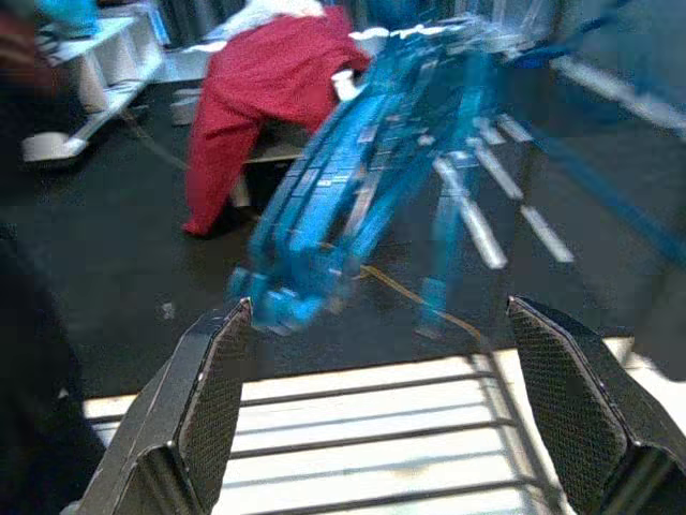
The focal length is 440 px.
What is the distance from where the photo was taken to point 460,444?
2.788ft

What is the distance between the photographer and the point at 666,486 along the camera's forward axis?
65 millimetres

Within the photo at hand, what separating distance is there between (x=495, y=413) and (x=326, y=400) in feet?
1.140

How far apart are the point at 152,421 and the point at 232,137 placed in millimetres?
1178

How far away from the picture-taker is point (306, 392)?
0.924 m

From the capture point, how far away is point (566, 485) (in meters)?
0.085

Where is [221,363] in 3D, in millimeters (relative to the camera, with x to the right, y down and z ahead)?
(-24, 21, 85)

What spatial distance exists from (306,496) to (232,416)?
814mm

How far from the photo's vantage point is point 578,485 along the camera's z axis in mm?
80

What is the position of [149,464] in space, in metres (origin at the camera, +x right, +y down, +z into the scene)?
(-0.029, 0.032, 0.065)

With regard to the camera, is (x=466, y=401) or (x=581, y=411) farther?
(x=466, y=401)

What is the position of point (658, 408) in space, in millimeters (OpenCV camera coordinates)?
(51, 25, 71)

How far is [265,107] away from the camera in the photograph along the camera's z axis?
115.3 cm

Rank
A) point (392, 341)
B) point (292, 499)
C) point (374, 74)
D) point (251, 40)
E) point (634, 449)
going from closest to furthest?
point (634, 449) → point (374, 74) → point (292, 499) → point (392, 341) → point (251, 40)

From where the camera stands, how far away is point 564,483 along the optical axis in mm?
86

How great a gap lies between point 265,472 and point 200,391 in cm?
85.7

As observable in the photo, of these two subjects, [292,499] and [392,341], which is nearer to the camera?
[292,499]

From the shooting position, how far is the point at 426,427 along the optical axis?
0.862 meters

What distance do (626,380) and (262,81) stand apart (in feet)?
4.076

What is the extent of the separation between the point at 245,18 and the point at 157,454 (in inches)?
66.39

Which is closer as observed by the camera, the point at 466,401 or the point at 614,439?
the point at 614,439

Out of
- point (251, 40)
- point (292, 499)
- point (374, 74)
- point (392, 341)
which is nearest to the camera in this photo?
point (374, 74)

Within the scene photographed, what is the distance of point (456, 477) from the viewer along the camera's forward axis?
80.6cm
